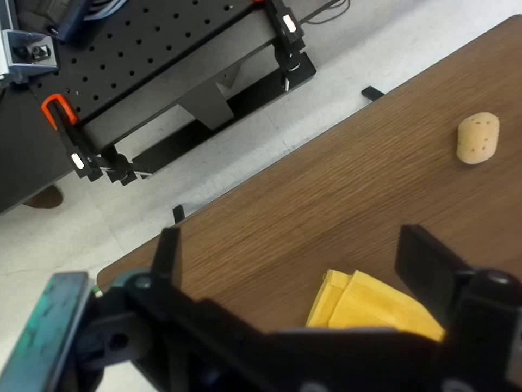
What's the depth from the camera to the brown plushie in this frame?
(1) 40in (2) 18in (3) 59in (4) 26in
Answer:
(2) 18in
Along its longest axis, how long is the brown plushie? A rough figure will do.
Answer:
2in
